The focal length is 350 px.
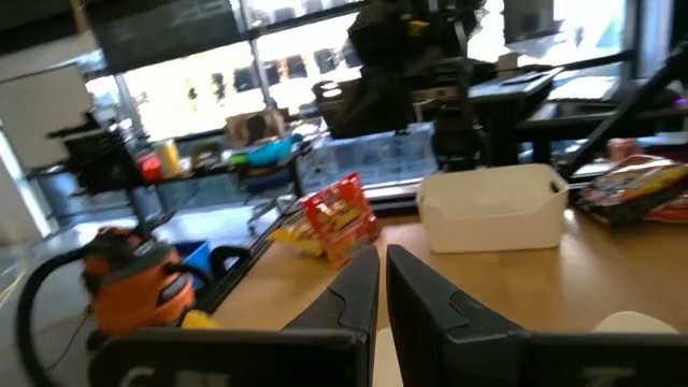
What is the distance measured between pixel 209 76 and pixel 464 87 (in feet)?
10.888

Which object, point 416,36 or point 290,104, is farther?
point 290,104

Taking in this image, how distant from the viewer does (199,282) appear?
1.864 m

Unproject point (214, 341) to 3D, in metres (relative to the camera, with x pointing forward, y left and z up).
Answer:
(0.035, 0.013, -0.015)

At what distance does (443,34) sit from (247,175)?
5.986ft

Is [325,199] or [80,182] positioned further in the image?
[80,182]

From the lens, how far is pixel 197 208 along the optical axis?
3591 mm

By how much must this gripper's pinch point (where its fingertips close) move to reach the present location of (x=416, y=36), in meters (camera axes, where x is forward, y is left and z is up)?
(0.259, -0.064, 0.191)

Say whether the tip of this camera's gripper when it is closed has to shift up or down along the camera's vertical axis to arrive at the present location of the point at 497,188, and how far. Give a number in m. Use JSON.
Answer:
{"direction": "up", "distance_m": 0.033}

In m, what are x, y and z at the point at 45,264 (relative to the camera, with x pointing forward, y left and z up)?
(1.696, 1.485, -0.335)

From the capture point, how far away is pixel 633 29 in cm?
257.1

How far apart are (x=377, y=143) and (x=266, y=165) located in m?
1.289

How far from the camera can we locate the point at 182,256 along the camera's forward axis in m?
2.473

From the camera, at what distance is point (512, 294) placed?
0.393 meters

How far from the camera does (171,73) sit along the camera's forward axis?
3.204m

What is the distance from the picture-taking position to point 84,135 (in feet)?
6.763

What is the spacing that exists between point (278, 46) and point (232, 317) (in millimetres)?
2980

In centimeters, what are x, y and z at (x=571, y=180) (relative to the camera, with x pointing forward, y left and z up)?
(63.4, -41.2, 3.1)

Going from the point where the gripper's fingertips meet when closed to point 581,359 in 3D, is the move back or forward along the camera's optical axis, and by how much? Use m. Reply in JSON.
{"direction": "back", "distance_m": 0.075}

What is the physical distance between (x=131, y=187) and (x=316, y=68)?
5.748ft

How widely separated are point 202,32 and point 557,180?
3.305 m

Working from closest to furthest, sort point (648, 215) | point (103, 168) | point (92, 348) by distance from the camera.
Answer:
point (648, 215), point (92, 348), point (103, 168)

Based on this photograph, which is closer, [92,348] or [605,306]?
[605,306]

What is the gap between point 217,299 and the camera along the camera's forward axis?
0.489m

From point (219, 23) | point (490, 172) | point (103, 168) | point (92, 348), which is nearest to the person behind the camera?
point (490, 172)

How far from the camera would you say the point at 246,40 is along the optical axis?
302.0cm

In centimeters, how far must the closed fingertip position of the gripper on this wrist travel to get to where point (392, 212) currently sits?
56.8
